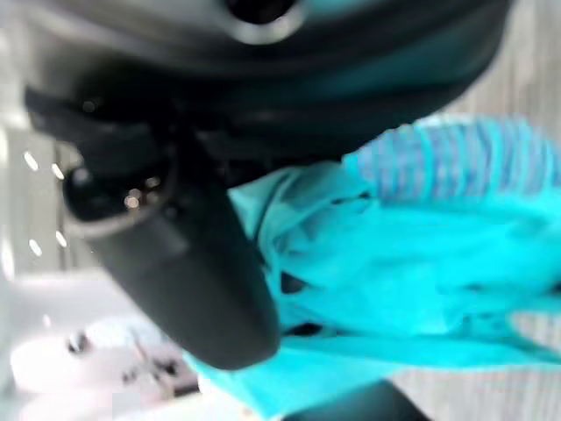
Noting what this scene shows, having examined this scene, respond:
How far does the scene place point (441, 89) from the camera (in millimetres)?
76

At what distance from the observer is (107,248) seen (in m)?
0.069

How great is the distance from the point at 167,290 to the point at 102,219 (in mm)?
26

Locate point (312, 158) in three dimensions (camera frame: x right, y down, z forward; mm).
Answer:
(13, -25, 106)

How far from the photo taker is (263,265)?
0.121 m

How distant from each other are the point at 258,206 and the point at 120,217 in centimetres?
6.2

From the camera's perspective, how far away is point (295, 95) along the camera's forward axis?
0.068 metres

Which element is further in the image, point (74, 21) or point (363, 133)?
point (363, 133)

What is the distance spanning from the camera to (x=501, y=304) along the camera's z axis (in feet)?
0.661

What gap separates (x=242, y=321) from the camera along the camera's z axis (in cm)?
9.1

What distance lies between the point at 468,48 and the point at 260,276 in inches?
3.48

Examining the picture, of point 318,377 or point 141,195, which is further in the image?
point 318,377

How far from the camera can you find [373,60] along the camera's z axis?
0.216ft

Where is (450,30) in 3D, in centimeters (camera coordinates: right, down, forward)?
(4.0, -4.5, 6.2)

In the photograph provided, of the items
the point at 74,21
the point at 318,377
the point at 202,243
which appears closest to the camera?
the point at 74,21

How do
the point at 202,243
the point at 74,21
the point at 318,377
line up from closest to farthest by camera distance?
the point at 74,21
the point at 202,243
the point at 318,377

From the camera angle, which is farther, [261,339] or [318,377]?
[318,377]

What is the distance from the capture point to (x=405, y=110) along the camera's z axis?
0.272 feet

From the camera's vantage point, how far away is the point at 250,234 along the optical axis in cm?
11.2

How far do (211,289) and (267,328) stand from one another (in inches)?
1.22

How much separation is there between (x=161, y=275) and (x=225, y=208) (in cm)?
2.6

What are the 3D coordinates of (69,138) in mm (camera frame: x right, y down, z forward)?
(-52, -20, 65)

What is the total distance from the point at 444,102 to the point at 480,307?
0.599 feet
